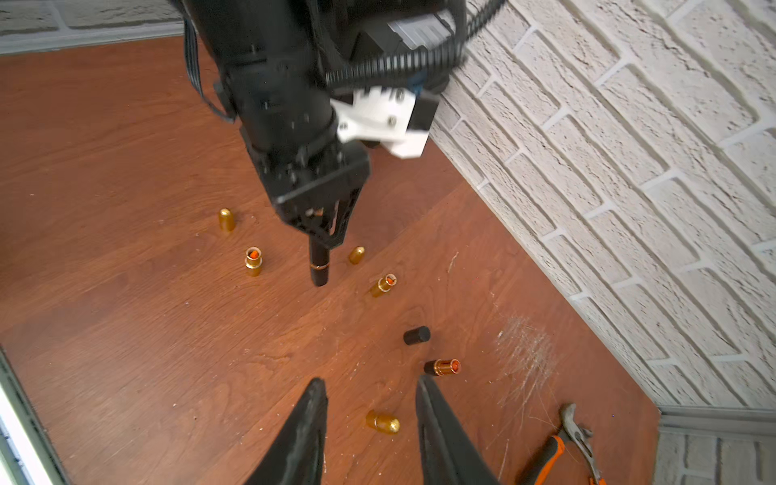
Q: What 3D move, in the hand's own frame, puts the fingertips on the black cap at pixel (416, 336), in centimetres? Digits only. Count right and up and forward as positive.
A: [5.4, -20.1, 22.8]
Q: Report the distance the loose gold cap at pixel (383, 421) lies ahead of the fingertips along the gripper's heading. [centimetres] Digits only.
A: 13.2
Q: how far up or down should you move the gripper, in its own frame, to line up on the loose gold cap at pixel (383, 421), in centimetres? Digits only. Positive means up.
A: -23.0
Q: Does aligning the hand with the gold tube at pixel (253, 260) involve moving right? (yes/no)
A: no
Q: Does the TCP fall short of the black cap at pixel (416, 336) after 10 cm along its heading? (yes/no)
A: yes
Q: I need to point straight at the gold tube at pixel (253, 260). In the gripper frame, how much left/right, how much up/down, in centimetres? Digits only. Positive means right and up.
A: [-15.7, -8.5]
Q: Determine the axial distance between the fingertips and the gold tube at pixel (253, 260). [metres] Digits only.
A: 0.229
